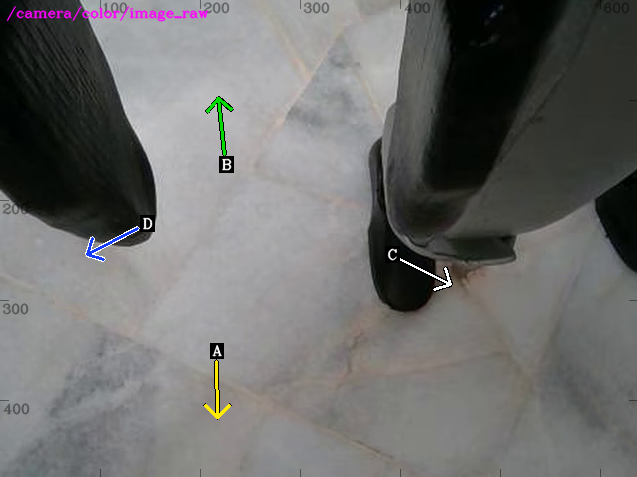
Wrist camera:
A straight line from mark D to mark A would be 9.6 inches long.
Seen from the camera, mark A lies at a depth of 24.2 inches.
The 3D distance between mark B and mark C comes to 13.9 inches.
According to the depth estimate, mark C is 24.7 inches from the camera.
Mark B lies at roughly 26.6 inches from the camera.
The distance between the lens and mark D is 25.6 inches.
